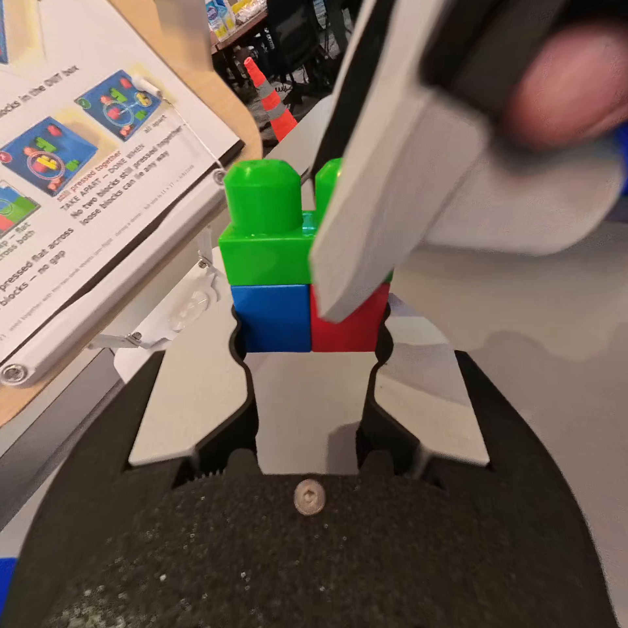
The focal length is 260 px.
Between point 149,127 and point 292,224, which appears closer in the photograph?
point 292,224

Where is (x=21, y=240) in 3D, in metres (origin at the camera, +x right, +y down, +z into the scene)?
(-0.194, -0.049, 0.175)

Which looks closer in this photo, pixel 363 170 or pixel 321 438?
pixel 363 170

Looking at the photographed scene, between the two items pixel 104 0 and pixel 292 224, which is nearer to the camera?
pixel 292 224

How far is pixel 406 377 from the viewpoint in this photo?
7.9cm

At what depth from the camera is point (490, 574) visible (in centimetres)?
4.0

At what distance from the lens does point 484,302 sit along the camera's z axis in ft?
0.687

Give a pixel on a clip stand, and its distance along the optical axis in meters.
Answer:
[102, 177], 0.193 meters

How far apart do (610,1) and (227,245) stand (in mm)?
94

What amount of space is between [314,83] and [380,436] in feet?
11.792

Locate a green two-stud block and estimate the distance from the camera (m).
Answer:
(265, 258), 0.095 m

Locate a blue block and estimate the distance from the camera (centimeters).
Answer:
(273, 318), 11.2 centimeters

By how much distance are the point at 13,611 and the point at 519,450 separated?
0.313ft

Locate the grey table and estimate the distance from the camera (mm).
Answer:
[510,340], 188 mm

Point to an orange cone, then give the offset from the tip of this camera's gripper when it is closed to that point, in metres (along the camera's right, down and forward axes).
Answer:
(275,102), offset (-0.222, -1.208, 1.373)

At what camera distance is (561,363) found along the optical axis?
0.168m

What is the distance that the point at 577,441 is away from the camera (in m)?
0.147

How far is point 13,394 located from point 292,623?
0.792 ft

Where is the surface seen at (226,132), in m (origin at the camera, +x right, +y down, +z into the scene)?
(-0.076, -0.158, 0.229)

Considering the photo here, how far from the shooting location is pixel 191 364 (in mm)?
83

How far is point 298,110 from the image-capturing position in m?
2.816

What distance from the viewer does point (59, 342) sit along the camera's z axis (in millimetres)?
169

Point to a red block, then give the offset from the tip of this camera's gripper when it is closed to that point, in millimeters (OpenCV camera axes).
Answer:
[350, 331], offset (17, 17, -27)
